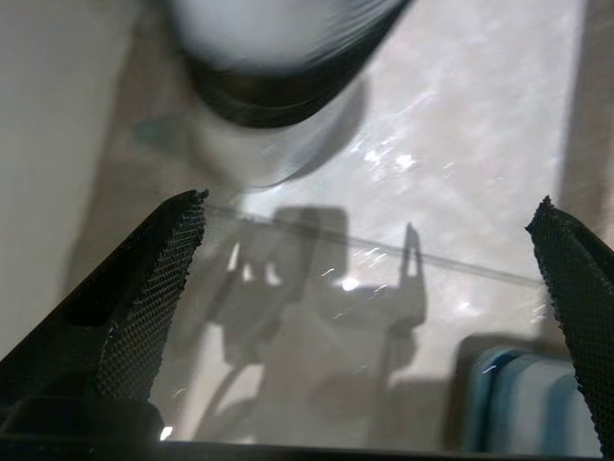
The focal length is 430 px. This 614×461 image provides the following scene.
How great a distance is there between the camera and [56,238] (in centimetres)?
24.6

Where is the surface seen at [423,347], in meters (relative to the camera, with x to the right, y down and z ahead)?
(0.078, 0.078, 0.282)

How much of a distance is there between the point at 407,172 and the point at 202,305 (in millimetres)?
161

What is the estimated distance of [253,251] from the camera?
0.275 metres

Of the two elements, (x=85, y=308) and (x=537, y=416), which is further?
(x=537, y=416)

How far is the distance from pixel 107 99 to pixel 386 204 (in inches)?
7.31

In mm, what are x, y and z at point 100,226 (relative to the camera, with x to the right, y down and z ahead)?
(-124, -2, 264)

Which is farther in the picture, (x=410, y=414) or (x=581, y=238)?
(x=410, y=414)

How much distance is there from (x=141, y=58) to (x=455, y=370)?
0.950ft

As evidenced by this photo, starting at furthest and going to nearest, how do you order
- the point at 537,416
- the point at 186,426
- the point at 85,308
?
the point at 186,426, the point at 537,416, the point at 85,308

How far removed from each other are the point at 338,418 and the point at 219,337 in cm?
9.2

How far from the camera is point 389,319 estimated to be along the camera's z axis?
0.923ft

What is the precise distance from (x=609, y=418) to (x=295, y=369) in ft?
0.686

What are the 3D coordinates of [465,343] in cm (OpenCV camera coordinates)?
(10.9, 7.7, 28.6)

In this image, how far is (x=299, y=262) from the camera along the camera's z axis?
10.94 inches

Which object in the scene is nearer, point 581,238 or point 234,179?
point 581,238

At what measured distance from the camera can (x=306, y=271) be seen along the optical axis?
0.278 meters

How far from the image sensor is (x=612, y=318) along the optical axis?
0.082 metres

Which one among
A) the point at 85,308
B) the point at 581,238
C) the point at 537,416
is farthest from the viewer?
the point at 537,416

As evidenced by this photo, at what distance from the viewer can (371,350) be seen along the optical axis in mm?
278

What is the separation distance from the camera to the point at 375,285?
0.926 feet

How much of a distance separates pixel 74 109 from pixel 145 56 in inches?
2.47

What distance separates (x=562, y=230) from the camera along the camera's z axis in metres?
0.103
